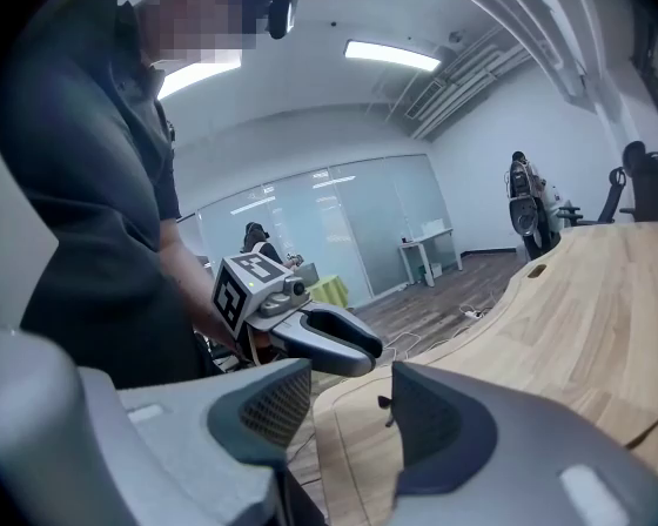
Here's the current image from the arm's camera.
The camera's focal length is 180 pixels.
the surface at (410,137) z distance from camera (feet) ... 9.4
the surface at (334,180) depth (feet) ... 9.1
the surface at (319,163) to the surface at (414,326) dist (feet) ... 9.0
the surface at (363,255) depth from viewpoint (feet) ... 9.5
lens-to-surface at (277,159) distance (feet) ... 8.6
